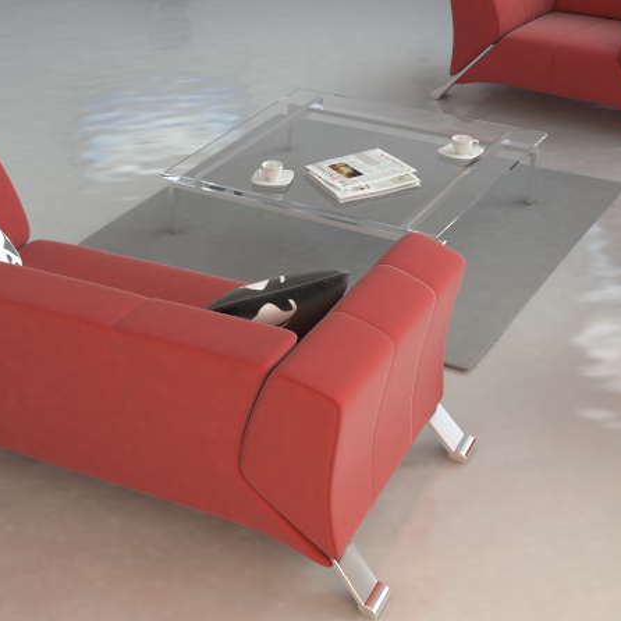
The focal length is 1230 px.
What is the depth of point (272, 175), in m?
4.674
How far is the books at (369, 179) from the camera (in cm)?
470.9
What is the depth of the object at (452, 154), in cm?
485.8
